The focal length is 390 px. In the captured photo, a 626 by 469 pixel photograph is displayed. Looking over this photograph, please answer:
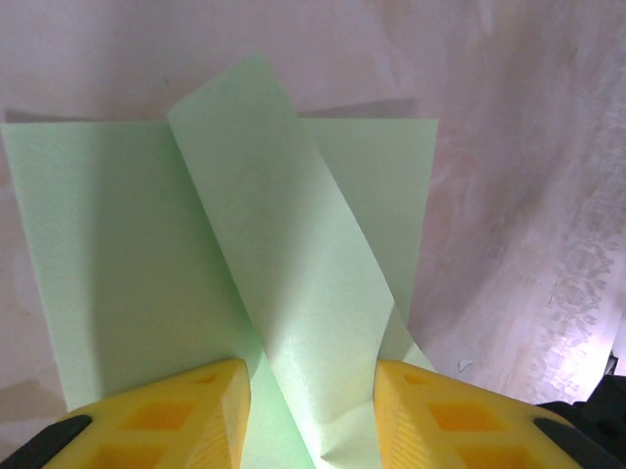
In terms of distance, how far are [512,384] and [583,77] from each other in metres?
0.185

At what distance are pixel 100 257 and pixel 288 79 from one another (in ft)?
0.167

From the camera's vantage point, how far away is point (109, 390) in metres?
0.072

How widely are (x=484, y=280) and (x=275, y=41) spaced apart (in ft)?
0.475

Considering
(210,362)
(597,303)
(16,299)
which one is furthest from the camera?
(597,303)

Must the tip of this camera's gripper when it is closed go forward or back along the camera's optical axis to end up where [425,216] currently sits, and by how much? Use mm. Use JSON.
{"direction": "forward", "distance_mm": 36}

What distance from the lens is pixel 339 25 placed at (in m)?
0.087

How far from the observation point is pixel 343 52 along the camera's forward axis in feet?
0.293

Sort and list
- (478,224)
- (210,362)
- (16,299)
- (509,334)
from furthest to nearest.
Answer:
(509,334)
(478,224)
(210,362)
(16,299)

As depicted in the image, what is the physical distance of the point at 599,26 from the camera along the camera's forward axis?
0.189m

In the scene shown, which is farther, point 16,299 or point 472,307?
point 472,307

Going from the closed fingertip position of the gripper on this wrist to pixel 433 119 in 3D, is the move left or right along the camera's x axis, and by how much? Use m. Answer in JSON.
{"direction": "right", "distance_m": 0.039}

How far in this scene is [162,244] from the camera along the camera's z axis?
72 mm

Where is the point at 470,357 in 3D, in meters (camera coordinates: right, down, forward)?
(0.081, 0.059, 0.188)

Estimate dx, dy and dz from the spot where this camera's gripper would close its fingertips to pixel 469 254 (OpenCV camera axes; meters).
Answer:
(0.066, -0.027, 0.065)

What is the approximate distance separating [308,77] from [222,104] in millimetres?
24

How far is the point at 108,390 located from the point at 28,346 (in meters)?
0.017

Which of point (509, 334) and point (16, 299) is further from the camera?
point (509, 334)

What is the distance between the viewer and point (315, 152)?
81mm

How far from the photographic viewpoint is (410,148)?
11.5 centimetres

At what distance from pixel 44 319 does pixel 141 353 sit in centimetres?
1.8

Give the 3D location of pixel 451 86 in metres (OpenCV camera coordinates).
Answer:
(0.046, -0.048, 0.121)

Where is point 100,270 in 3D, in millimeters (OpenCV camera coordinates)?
(-36, 6, 66)

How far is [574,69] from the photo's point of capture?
0.183m

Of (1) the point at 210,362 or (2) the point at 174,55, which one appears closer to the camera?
(2) the point at 174,55

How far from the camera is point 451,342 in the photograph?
16.9cm

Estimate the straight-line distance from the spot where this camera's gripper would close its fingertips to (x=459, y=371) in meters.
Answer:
0.120
